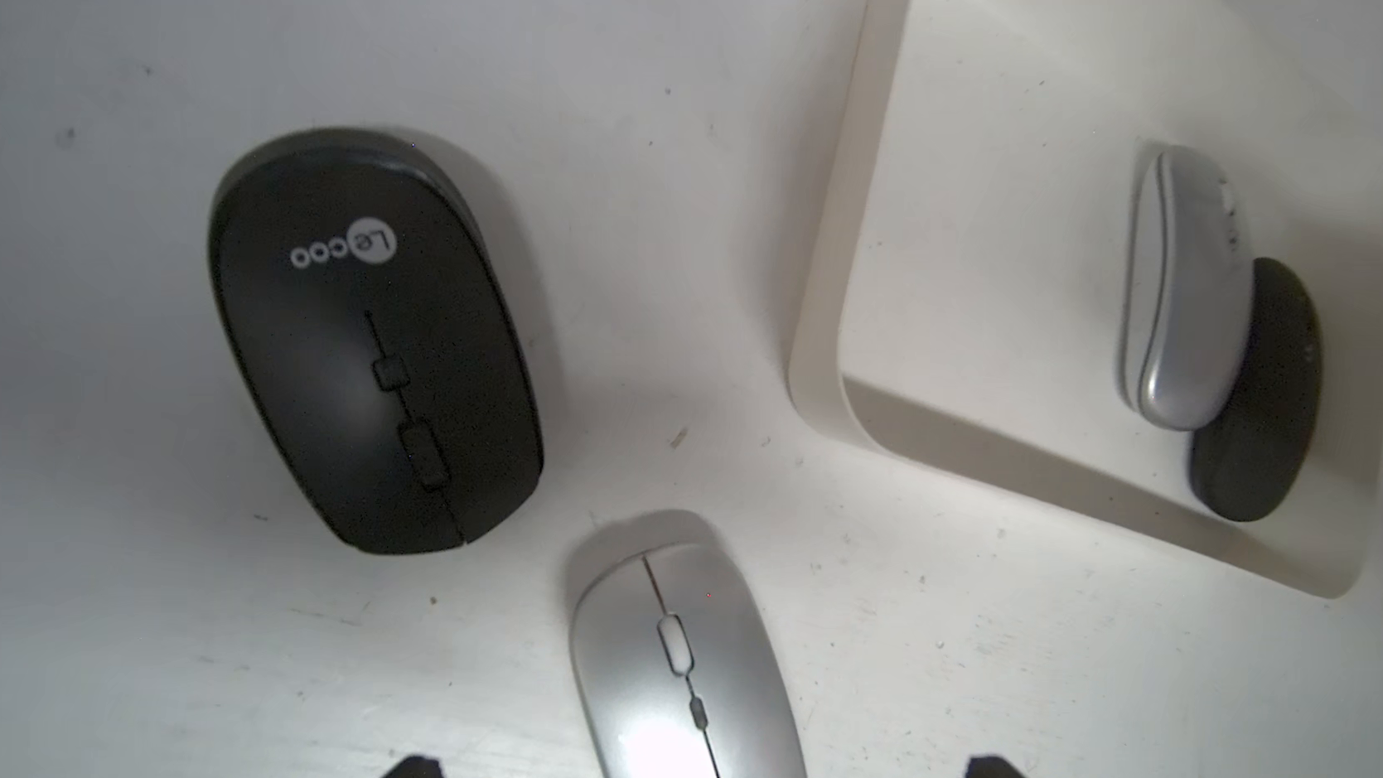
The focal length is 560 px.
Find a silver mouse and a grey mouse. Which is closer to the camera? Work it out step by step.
Silver mouse: pixel (1190, 297), depth: about 22.0 cm
Grey mouse: pixel (676, 670), depth: about 15.5 cm
Comparison: 15.5 < 22.0
Closer: grey mouse
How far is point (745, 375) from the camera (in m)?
0.185
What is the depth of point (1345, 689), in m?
0.307
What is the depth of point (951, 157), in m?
0.210
